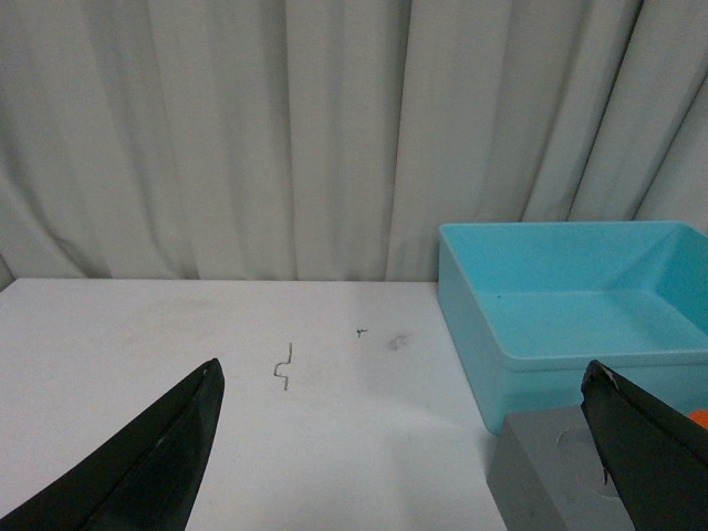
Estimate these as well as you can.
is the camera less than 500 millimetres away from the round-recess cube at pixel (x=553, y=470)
yep
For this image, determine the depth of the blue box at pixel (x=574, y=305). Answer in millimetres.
Roughly 565 millimetres.
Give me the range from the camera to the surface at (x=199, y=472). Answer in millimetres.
The camera is 89 millimetres from the surface at (x=199, y=472).
